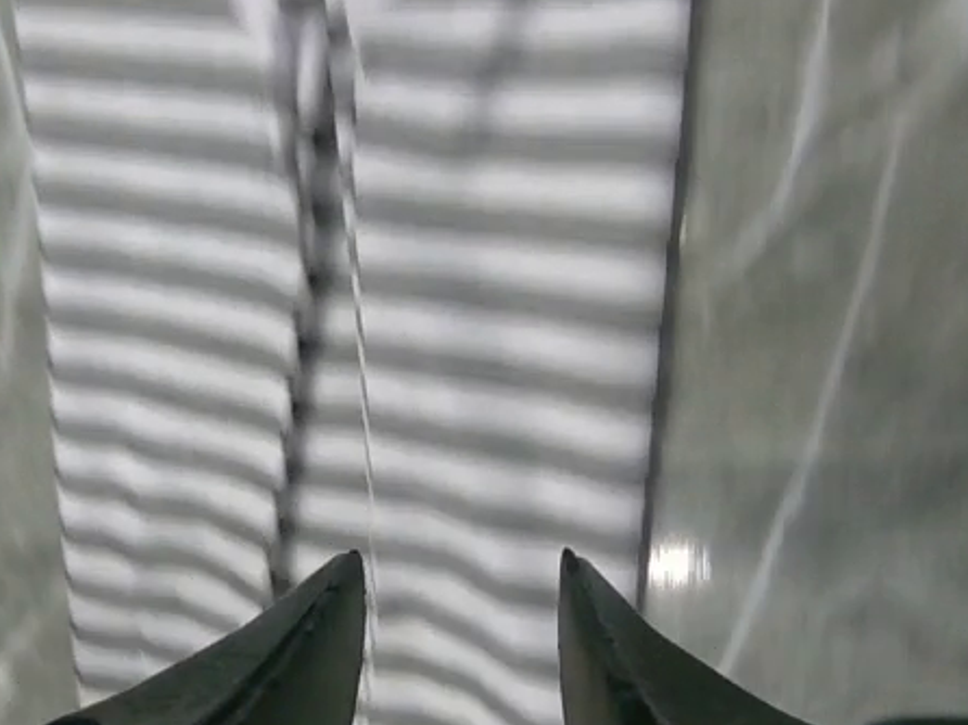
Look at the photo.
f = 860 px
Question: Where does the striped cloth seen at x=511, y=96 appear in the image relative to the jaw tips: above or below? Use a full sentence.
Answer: In the image, the striped cloth seen at x=511, y=96 is above the jaw tips.

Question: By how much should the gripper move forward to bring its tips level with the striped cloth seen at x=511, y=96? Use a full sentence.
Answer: Projected onto the approach axis, the distance from the fingertips to the striped cloth seen at x=511, y=96 comes to 12.1 centimetres.

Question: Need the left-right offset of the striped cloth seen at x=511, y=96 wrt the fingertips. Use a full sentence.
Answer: In the left-right direction, the striped cloth seen at x=511, y=96 is displaced from the claw by 1.0 centimetres to the right.

